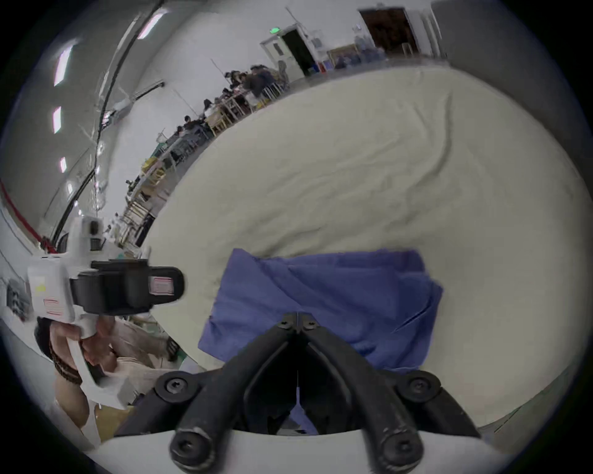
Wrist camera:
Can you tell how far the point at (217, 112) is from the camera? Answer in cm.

394.0 centimetres.

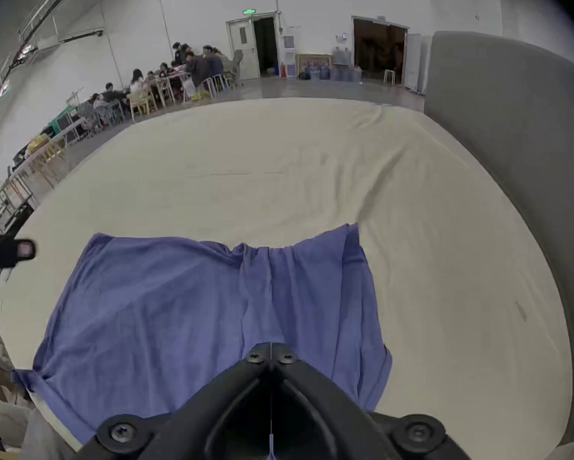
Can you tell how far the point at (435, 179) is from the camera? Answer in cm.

46.0 centimetres.

